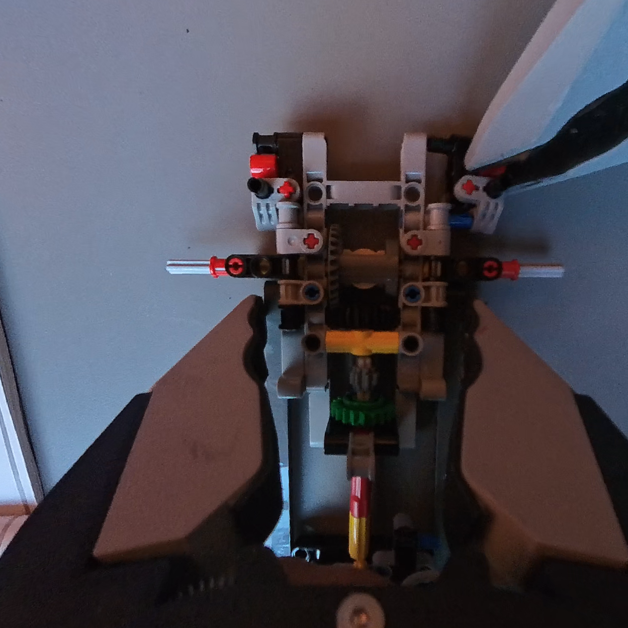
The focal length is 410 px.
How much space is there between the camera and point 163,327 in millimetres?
171

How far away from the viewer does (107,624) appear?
0.054 m

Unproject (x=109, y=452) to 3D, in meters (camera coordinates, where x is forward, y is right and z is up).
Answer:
(0.081, -0.037, -0.027)

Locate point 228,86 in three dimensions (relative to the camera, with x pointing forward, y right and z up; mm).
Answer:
(157, -29, 80)

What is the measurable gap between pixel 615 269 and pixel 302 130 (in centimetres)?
12.4

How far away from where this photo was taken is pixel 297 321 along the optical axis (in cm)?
13.6

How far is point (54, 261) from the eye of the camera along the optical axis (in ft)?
0.580

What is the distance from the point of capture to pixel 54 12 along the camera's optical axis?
0.546 feet

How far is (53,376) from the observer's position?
0.598ft

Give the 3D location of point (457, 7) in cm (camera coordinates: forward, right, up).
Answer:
(13.9, 5.0, 10.3)

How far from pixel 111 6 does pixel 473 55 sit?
12.9 centimetres

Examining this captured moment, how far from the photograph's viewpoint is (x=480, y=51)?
0.455 ft

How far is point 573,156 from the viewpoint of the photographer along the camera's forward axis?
110 millimetres

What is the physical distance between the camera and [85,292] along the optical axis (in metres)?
0.176

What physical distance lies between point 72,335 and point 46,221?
4.5 centimetres
